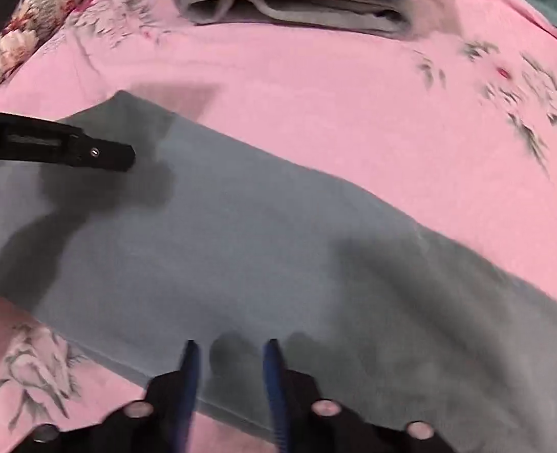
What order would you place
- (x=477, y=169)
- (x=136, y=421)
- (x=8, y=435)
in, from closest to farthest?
(x=136, y=421) < (x=8, y=435) < (x=477, y=169)

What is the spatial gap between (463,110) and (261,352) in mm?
241

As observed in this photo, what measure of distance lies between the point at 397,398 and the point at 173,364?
11.1 cm

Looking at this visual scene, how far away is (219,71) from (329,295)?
207 millimetres

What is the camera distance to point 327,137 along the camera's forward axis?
20.4cm

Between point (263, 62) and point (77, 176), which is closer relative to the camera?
point (77, 176)

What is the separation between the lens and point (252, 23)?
280mm

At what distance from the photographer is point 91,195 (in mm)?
191

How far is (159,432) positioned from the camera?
0.062 metres

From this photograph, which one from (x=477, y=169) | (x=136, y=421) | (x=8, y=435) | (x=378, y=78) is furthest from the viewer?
(x=378, y=78)

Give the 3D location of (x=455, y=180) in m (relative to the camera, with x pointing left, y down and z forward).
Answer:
(-0.119, -0.034, 0.186)

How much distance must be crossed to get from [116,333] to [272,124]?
0.166 m

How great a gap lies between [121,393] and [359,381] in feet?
0.393

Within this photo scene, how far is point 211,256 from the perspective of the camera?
166mm

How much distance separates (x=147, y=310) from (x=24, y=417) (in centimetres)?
10.8

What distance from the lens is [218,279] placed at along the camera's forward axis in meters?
0.161

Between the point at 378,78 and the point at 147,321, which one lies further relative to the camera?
the point at 378,78

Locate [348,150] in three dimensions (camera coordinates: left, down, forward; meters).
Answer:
(-0.046, -0.050, 0.198)

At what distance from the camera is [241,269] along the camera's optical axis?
0.533ft

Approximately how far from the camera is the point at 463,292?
0.149 meters

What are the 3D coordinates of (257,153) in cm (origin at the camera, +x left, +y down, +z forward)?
(1.2, -4.6, 19.7)

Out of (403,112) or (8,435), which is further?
(403,112)

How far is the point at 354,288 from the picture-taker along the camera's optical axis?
15.5 centimetres
